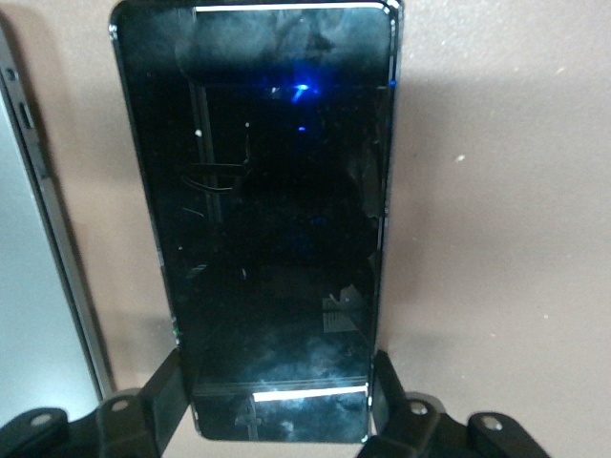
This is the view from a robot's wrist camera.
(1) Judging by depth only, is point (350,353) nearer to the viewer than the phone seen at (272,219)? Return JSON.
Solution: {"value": false}
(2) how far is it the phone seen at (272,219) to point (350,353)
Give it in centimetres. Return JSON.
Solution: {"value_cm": 5.6}
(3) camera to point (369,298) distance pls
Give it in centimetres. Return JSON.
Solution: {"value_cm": 11.9}
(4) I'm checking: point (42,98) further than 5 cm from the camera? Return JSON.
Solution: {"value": true}
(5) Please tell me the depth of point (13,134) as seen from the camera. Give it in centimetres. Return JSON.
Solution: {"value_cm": 12.3}
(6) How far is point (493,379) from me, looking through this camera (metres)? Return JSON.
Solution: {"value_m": 0.149}
